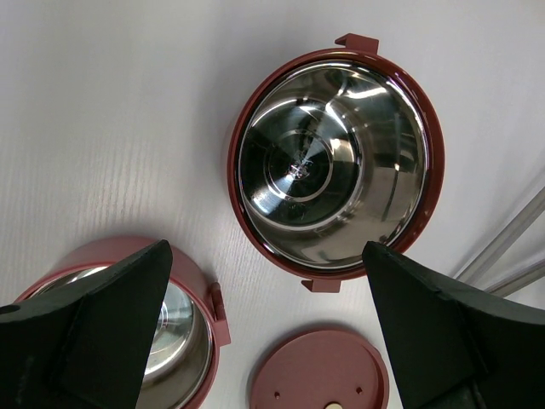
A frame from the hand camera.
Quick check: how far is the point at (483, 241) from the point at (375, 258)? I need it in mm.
Approx. 290 mm.
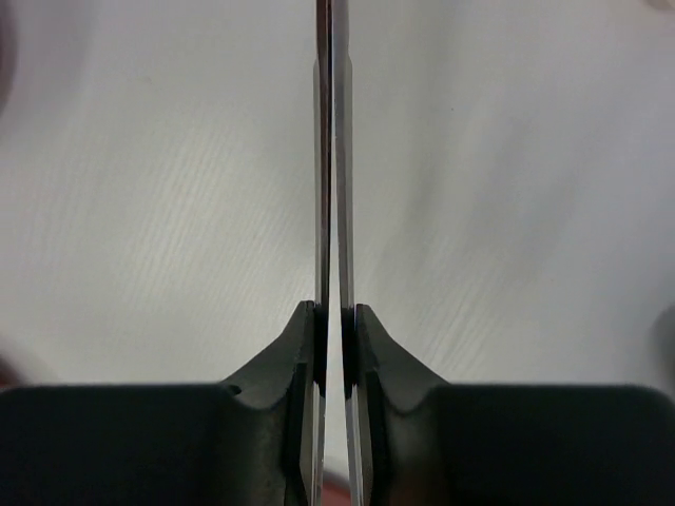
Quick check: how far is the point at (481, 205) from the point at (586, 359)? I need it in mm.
Approx. 114 mm.
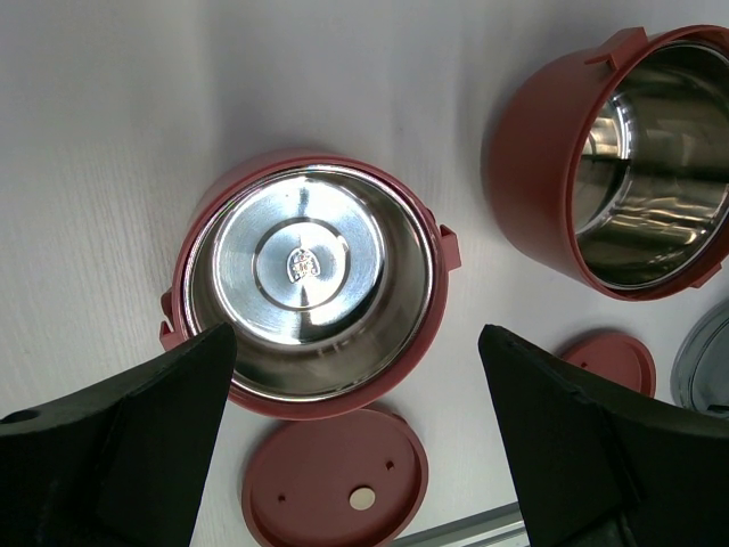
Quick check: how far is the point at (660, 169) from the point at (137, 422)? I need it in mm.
Approx. 328 mm.
